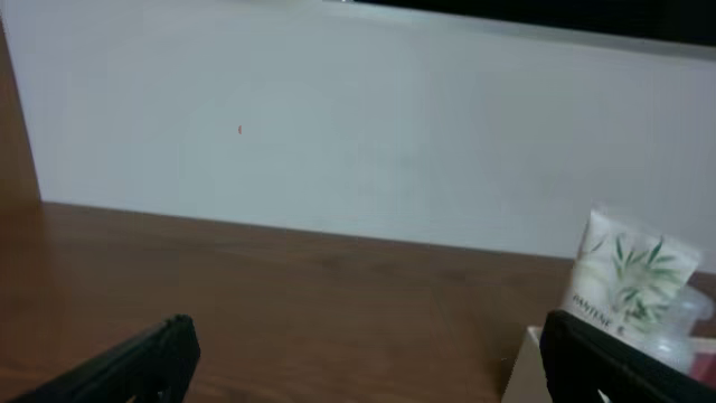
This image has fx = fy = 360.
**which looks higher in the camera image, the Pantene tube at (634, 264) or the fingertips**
the Pantene tube at (634, 264)

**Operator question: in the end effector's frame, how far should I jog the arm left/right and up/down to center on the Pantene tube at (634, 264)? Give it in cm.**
right 18.3 centimeters / down 7.0 centimeters

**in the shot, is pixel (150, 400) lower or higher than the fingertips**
lower

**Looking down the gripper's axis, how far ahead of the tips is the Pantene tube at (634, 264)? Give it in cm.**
12.6 centimeters

